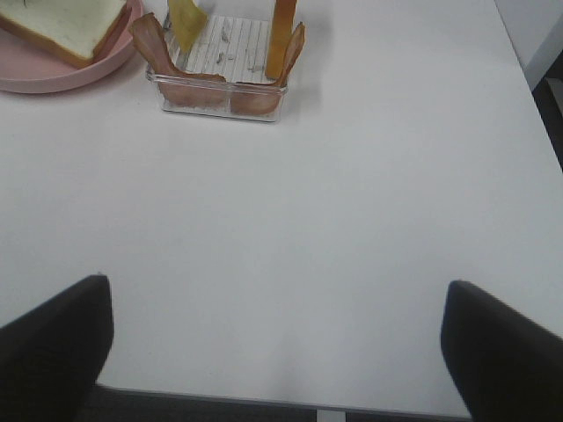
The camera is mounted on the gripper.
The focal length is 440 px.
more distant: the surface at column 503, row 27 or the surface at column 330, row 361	surface at column 503, row 27
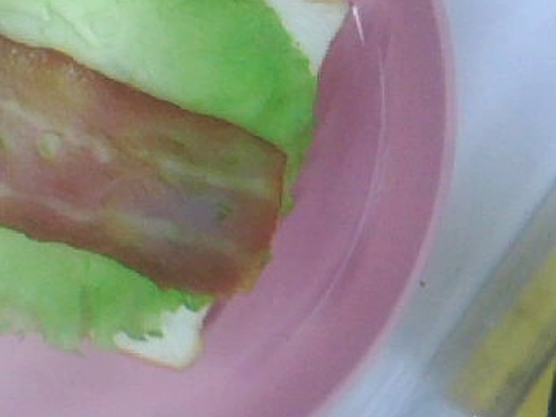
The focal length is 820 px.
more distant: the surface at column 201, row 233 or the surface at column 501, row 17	surface at column 501, row 17
